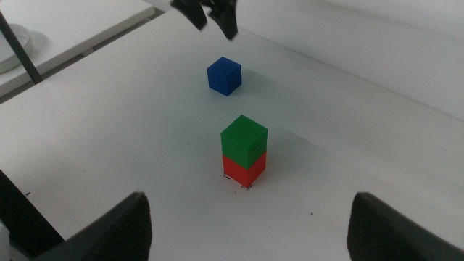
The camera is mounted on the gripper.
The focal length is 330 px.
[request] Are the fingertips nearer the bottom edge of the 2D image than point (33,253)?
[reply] No.
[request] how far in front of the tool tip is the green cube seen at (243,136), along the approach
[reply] It's 33.4 centimeters.
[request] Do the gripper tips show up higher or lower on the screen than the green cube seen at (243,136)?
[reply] The gripper tips are lower in the shot.
